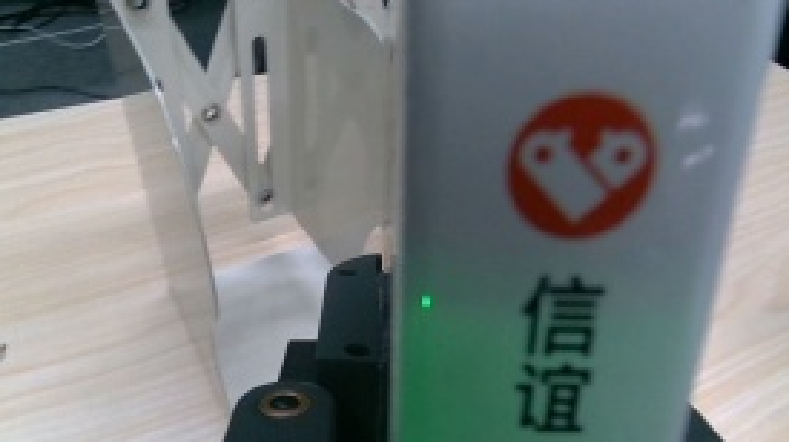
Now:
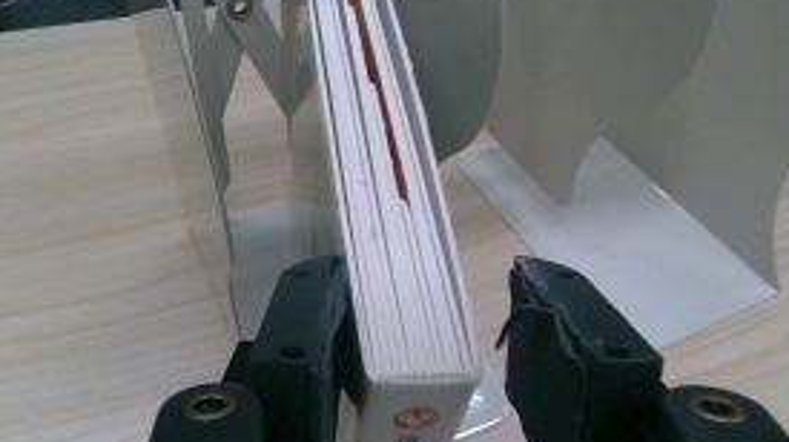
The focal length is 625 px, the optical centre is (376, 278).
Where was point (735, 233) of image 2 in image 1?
hidden
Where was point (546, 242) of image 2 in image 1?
hidden
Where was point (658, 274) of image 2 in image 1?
hidden
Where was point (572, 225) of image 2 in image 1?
hidden
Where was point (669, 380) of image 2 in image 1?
hidden
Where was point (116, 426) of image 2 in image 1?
out of view
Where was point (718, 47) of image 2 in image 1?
hidden
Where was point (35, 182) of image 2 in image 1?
[29, 255]
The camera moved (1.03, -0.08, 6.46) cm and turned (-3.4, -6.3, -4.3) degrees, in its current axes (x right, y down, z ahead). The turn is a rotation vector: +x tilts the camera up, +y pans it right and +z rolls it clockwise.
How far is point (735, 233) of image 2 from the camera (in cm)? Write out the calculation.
Match in image 1: hidden, so can't triangulate
Depth ~ 27.8 cm
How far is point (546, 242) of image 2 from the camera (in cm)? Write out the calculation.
Match in image 1: hidden, so can't triangulate
Depth ~ 28.3 cm
